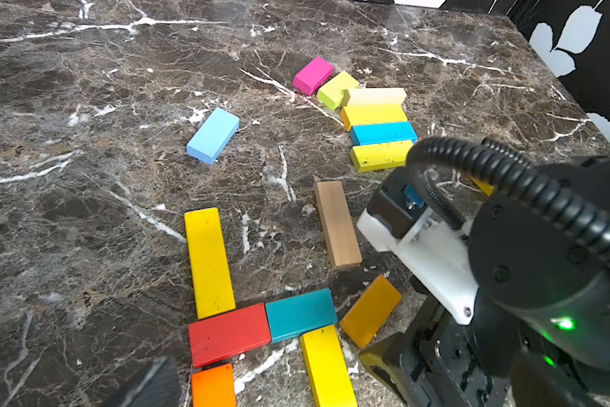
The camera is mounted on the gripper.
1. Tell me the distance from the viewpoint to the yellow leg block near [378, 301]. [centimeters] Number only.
32.9
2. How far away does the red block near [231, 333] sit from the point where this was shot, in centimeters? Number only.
27.6
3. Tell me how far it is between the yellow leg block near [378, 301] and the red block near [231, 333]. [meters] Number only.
0.134
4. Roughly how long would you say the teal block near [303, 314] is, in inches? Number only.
2.3
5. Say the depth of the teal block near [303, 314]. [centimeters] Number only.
30.1
